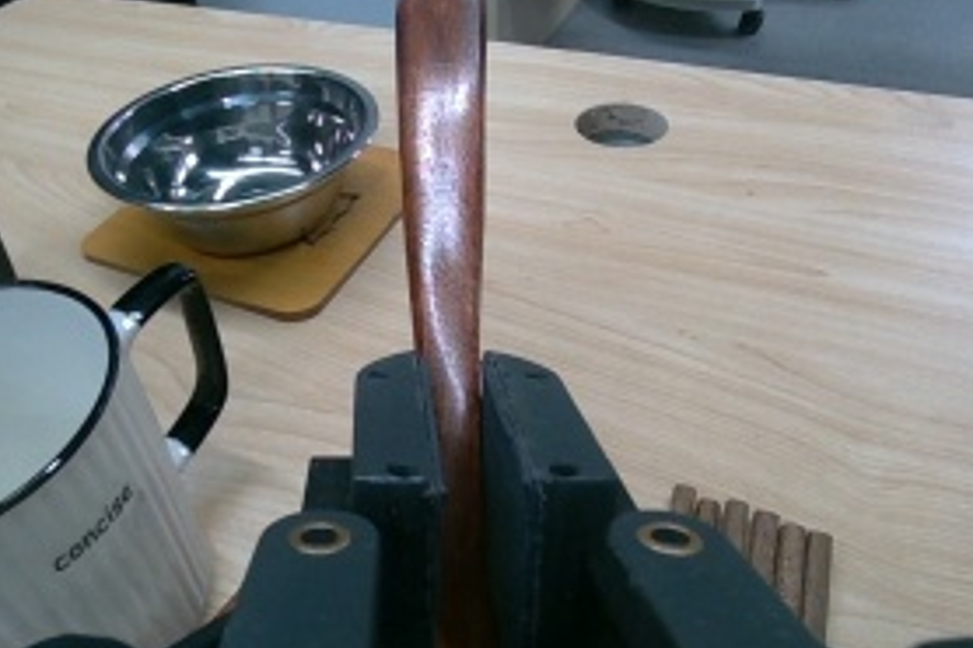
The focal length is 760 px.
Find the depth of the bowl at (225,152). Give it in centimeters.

Somewhere near 39.0 cm.

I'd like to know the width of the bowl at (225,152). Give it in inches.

About 4.7 in across.

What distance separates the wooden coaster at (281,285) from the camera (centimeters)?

Around 34.0 cm.

